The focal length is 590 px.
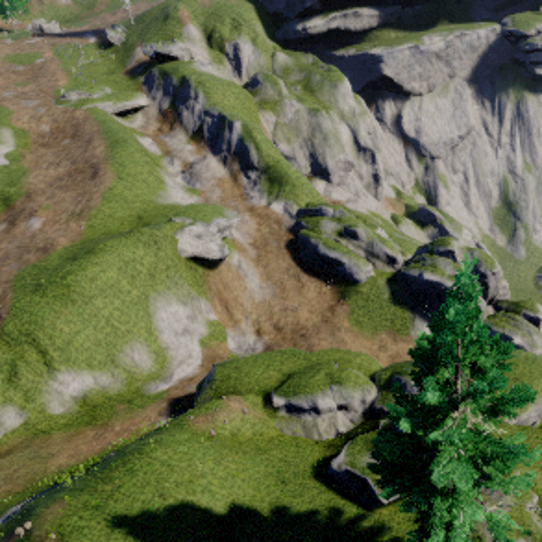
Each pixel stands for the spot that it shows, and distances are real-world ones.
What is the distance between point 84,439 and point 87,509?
951 centimetres

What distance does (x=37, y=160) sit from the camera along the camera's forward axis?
170 ft

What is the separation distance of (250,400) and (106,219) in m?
19.7

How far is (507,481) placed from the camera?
58.4 ft

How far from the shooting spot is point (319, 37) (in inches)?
2810

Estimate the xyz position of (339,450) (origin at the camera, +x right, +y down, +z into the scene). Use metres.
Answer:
(3.31, 8.65, 27.45)

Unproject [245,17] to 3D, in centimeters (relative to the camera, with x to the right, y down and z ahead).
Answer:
(-207, -2723, 7098)

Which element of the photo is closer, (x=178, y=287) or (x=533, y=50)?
(x=178, y=287)

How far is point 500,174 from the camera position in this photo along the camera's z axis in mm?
72043

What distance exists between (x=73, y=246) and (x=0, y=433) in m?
12.7

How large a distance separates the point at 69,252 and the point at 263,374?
1606 centimetres

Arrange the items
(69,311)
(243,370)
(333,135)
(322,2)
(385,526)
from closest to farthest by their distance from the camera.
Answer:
(385,526) < (243,370) < (69,311) < (333,135) < (322,2)

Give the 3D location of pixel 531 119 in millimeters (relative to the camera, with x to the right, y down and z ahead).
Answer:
(32605, -18756, 72387)

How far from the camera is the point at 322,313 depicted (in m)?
42.4

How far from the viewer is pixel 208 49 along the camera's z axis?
6973cm

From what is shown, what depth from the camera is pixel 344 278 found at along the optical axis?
143ft

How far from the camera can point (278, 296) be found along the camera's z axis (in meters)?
43.5

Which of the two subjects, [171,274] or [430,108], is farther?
[430,108]

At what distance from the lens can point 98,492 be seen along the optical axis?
2346 centimetres

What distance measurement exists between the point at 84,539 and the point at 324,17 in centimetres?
6235

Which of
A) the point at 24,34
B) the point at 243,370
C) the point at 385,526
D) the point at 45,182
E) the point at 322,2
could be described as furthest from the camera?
the point at 24,34

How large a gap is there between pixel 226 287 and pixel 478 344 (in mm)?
28642

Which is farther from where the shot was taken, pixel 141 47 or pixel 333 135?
pixel 141 47
